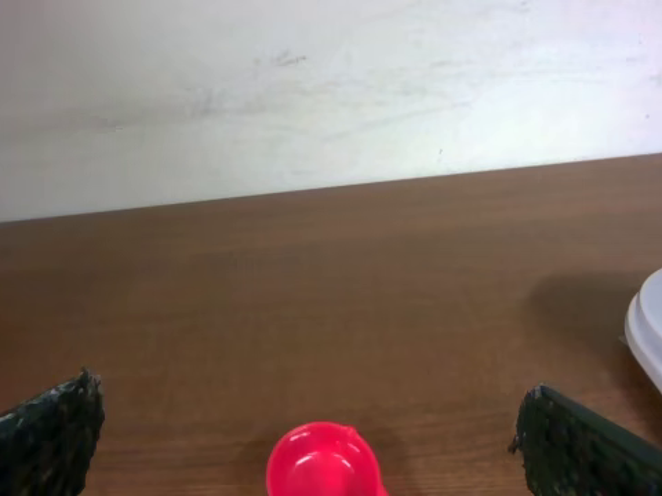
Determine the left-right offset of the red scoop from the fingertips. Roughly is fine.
3 millimetres to the right
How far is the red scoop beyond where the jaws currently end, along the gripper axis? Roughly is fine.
approx. 100 millimetres
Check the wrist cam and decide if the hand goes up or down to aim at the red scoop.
down
